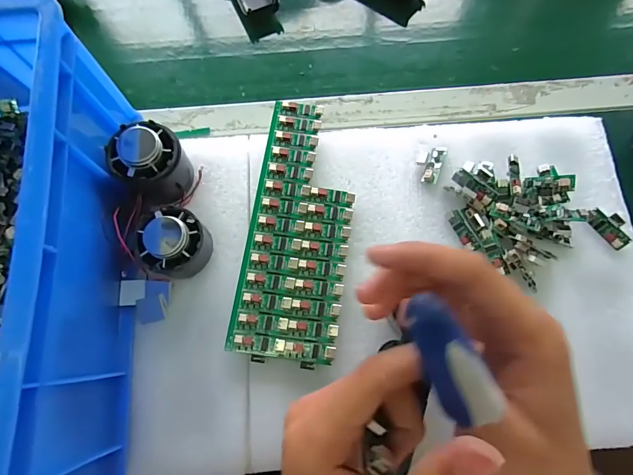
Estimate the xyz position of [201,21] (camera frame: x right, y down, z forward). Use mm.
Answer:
(-135, -254, 455)

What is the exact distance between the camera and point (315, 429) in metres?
0.161

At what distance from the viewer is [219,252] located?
328mm

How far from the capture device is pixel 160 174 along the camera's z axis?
0.987 feet

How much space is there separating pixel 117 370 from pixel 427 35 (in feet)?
1.479

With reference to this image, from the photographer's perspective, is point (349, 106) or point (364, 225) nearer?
point (364, 225)

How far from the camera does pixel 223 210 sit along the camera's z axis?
0.341m

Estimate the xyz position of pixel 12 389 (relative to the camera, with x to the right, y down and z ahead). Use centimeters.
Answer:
(-14.4, 7.2, 18.8)

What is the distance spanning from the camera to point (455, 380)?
13.4cm

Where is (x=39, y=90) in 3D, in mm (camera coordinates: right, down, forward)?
(-162, -86, 231)

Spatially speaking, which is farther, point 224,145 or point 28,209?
point 224,145

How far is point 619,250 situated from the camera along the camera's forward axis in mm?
314

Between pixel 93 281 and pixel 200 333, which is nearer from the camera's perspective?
pixel 93 281

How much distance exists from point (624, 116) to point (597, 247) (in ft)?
0.558

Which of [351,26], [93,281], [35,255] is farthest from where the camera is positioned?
[351,26]

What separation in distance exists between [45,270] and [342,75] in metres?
0.332

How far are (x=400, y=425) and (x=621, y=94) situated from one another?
42.7cm

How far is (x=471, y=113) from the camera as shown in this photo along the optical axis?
393mm

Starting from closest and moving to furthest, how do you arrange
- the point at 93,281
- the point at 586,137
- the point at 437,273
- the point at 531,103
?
the point at 437,273 < the point at 93,281 < the point at 586,137 < the point at 531,103

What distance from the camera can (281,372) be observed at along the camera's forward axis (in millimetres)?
294

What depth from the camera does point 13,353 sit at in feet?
0.636

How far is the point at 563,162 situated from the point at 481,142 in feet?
0.246

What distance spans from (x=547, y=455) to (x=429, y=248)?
95 millimetres
